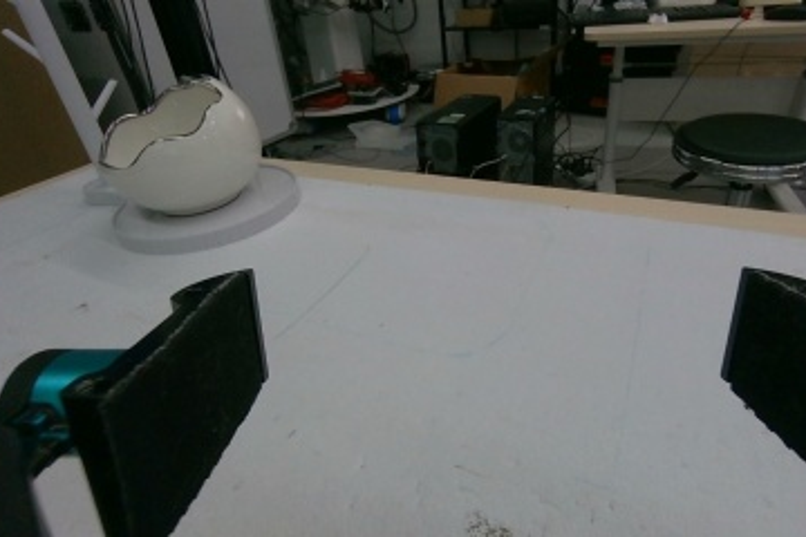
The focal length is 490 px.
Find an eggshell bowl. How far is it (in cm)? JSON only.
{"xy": [177, 162], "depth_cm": 38.4}
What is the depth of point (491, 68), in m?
2.65
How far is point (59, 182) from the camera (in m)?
0.57
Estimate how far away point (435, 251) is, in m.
0.37
